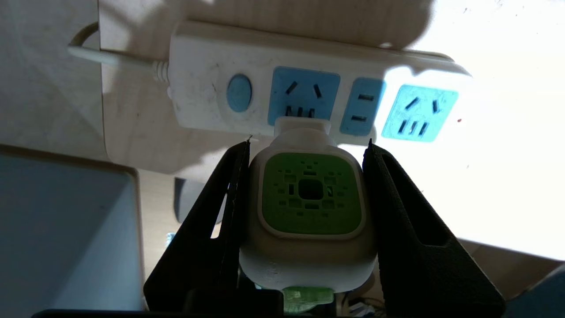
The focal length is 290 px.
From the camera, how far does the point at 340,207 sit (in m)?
0.098

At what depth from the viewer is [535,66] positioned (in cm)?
17.1

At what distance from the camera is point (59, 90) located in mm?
978

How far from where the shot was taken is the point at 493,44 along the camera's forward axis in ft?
0.532

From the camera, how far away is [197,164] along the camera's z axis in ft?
0.712

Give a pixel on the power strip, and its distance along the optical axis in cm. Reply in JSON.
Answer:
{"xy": [203, 79], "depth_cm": 14.4}

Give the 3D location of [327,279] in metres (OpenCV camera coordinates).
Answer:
(0.014, 0.037, 0.092)

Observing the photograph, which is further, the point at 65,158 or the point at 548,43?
the point at 65,158

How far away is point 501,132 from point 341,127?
12.7cm

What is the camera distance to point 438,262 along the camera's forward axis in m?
0.072

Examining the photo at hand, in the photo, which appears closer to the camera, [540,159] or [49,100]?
[540,159]

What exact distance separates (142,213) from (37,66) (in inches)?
26.86

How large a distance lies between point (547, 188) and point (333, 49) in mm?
224

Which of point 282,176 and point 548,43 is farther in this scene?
point 548,43

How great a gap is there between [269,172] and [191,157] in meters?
0.126

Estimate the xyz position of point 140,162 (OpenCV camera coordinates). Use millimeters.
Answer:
(-108, -2, 215)

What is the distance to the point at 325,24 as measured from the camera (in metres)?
0.153

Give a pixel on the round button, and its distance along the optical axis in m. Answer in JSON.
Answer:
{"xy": [239, 92], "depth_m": 0.144}

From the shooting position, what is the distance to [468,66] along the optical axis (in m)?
0.169
